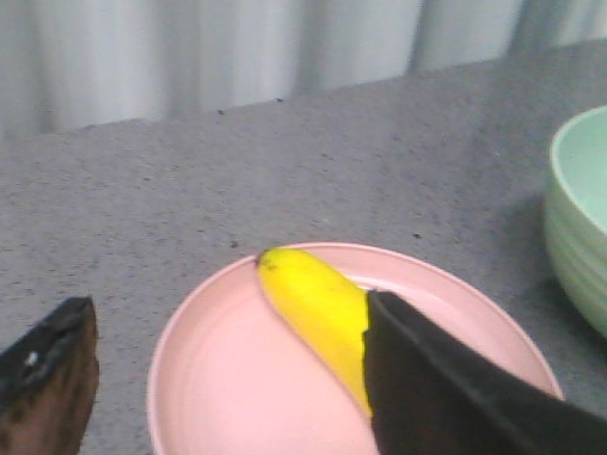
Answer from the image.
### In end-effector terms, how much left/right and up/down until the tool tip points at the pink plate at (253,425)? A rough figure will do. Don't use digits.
two centimetres right, fourteen centimetres down

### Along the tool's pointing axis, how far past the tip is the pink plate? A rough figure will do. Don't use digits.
fourteen centimetres

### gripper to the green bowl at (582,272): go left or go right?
right

